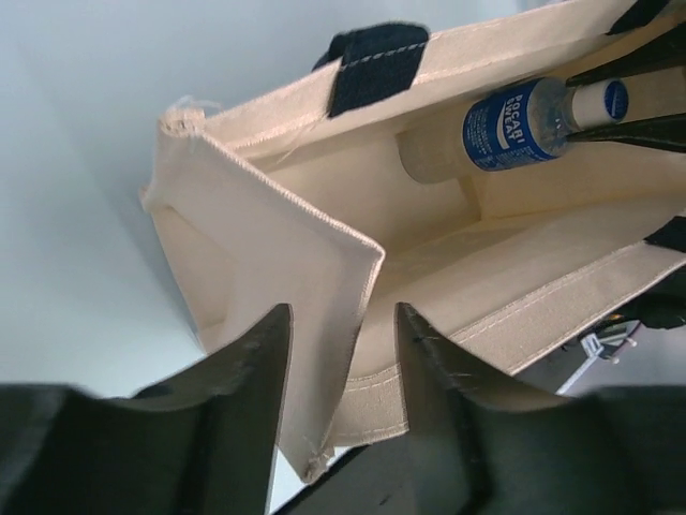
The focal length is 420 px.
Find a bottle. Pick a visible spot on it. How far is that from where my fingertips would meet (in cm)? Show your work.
Where the fingertips would meet: at (341, 310), depth ≈ 14.9 cm
Bottle: at (520, 126), depth ≈ 31.3 cm
Forward = object depth - fingertip depth = 31.3 - 14.9 = 16.4 cm
Right of the fingertips ≈ 13.3 cm
Down from the fingertips ≈ -11.9 cm
Total distance = √(forward² + right² + down²) = √(16.4² + 13.3² + (-11.9)²) = 24.2 cm
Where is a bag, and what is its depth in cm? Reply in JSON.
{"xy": [280, 201], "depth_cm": 13.4}
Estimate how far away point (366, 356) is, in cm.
17.7
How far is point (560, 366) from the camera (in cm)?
54.2
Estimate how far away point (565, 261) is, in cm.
23.6
